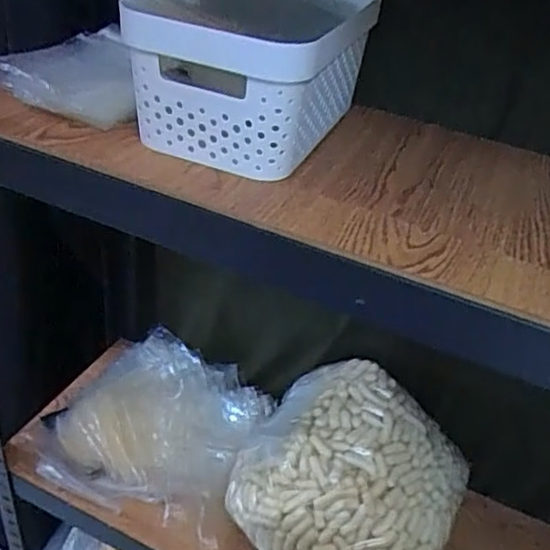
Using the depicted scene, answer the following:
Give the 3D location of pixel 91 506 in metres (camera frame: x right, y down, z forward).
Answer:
(-0.242, 0.303, 0.828)

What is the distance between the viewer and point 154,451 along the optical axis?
853 millimetres

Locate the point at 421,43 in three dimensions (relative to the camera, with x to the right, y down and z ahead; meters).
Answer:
(0.146, -0.230, 0.621)

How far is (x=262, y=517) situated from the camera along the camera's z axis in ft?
2.307

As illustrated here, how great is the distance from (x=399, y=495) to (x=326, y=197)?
1.213ft

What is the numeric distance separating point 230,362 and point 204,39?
0.618 metres

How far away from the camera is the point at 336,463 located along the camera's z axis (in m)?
0.703

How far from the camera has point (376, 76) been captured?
0.693m

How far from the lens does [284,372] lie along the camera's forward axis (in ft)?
3.107

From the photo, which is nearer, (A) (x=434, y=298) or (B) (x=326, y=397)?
(A) (x=434, y=298)

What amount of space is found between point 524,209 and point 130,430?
57.8 centimetres

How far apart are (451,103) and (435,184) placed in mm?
133

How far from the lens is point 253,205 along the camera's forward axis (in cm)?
50.8

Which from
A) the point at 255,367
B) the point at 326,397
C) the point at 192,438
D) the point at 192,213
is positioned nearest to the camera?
the point at 192,213

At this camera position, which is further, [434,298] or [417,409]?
[417,409]

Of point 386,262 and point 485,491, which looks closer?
point 386,262

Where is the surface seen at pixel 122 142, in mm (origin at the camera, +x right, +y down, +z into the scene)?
(-139, -120, 569)

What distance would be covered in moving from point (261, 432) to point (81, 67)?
17.54 inches

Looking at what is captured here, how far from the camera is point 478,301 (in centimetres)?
42.9

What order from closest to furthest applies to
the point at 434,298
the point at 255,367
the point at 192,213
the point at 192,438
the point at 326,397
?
the point at 434,298, the point at 192,213, the point at 326,397, the point at 192,438, the point at 255,367

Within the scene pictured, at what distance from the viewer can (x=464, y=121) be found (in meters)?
0.670

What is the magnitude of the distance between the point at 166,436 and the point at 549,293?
0.570 meters

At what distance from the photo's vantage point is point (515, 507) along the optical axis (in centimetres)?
89.0
